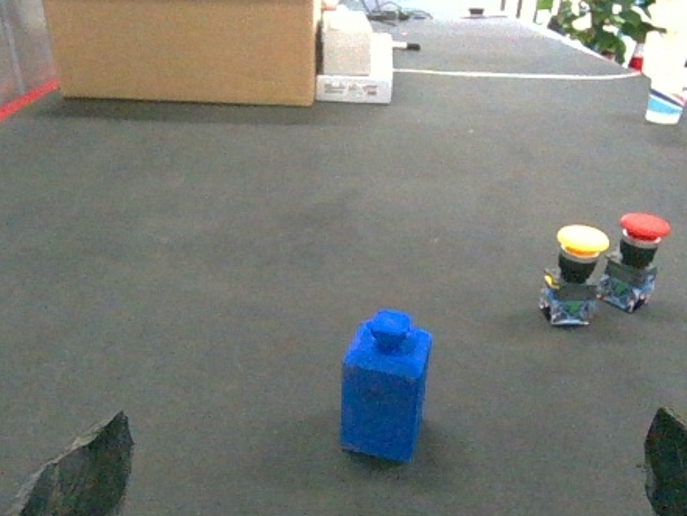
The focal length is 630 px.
- Tell me the distance from the viewpoint to the surface at (530, 451). Measure in cm. Digits only.
= 40
- is the camera less than 40 cm away from the surface at (416, 296)
(Y/N)
= N.
- camera distance: the surface at (337, 253) less than the surface at (502, 326)? (Y/N)
= N.
- How far away does the surface at (111, 251) sit from the point where this was shot? Measure in cm. Digits only.
= 64
